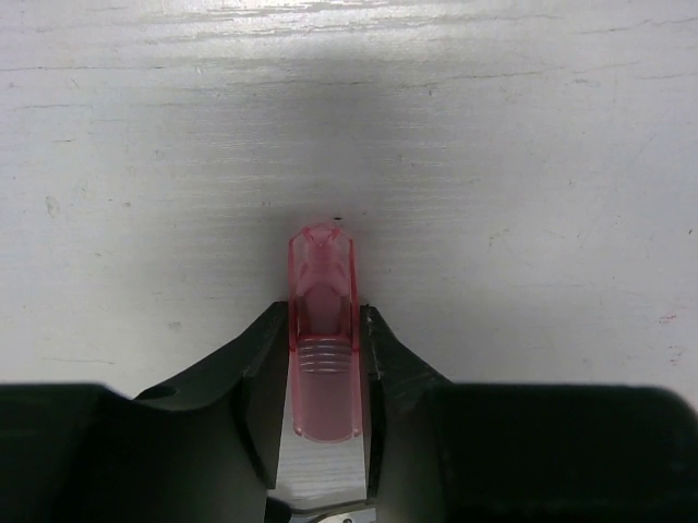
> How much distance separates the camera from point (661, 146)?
130 millimeters.
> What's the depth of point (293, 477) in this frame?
189 millimeters.
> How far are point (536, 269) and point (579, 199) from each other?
27 millimeters.
